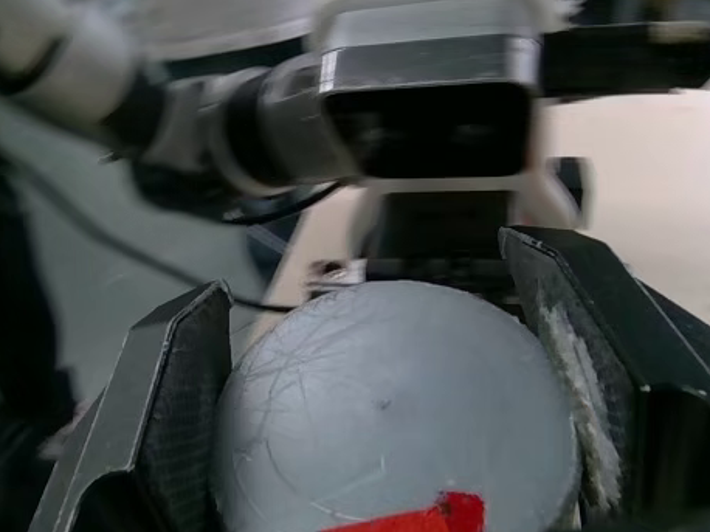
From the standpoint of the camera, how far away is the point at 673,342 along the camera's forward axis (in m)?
0.068

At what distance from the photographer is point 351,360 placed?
0.273 ft

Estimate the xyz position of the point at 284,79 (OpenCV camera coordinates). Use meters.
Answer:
(-0.033, -0.085, 0.277)

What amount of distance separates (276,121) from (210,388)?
8.37 inches

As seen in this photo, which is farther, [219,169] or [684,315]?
[219,169]

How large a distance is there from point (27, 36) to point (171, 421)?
240mm

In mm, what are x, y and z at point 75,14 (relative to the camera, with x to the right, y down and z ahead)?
(-125, -112, 260)

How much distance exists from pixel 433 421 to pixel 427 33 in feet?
0.261

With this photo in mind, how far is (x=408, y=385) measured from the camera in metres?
0.079

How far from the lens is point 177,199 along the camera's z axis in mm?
337

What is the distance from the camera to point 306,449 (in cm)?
7.8

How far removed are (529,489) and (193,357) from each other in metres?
0.046

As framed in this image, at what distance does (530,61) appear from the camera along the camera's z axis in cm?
11.7

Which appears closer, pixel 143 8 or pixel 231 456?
pixel 231 456

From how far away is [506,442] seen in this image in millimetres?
73

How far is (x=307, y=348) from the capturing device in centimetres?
8.6

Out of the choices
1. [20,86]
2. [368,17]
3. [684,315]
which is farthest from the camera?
[20,86]

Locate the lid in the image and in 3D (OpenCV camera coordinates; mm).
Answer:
[392,413], at (5, 18, 77)
